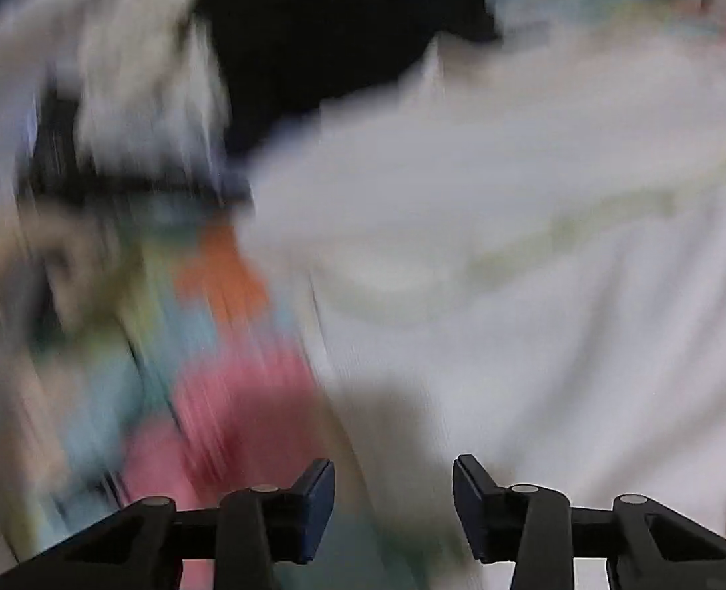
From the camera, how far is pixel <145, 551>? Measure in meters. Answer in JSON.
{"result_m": 0.067}
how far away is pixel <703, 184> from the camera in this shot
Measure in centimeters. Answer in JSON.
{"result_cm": 29.7}
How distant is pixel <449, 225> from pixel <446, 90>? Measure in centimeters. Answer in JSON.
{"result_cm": 20.3}
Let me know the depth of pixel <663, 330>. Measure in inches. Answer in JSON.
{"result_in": 9.3}
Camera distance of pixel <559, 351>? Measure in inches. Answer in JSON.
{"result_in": 9.7}
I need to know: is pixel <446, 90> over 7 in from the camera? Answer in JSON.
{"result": true}
